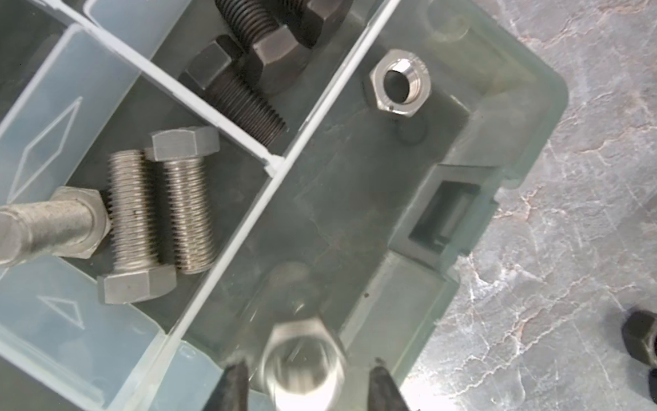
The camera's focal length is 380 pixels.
At what distance from the camera does the point at (x=221, y=66) appear?
12.6 centimetres

What's the distance from my viewpoint to the point at (x=296, y=224)?
16.0 centimetres

What's the camera's distance to the point at (x=429, y=257)?
13.4 centimetres

how far between the point at (x=125, y=169) and the point at (x=221, y=66)
4.9 centimetres

Tell me the distance between the camera and the point at (x=258, y=163).
15.4 centimetres

